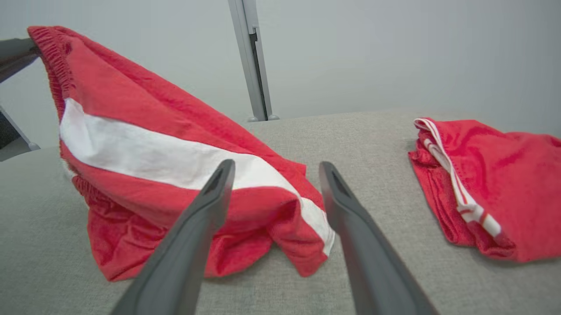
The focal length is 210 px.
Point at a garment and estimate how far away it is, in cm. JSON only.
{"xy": [166, 144], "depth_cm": 16.3}
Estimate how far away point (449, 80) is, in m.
0.58
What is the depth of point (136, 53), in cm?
60.9
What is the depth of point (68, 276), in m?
0.18
